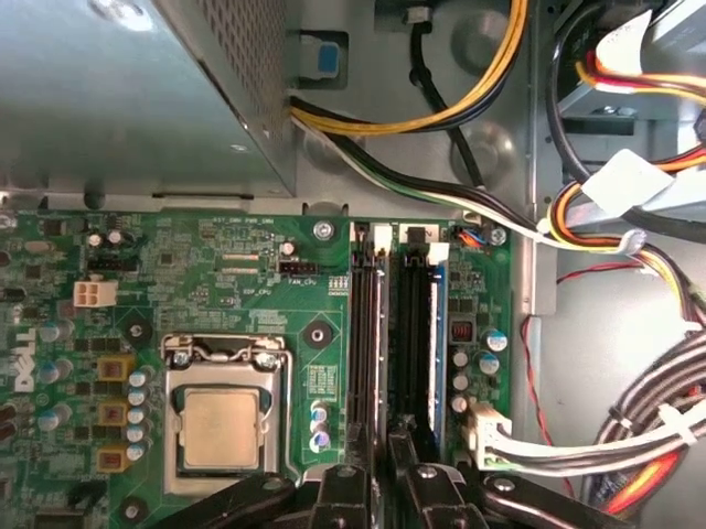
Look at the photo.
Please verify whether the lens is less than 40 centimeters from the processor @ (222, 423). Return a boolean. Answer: True
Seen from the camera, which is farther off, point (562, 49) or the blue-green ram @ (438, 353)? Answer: My answer is the blue-green ram @ (438, 353).
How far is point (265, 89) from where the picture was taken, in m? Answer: Maybe 0.120 meters.
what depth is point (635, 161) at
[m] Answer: 0.104 meters from the camera.
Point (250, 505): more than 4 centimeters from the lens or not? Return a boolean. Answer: True
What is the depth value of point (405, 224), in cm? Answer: It's 17.1 centimeters away.
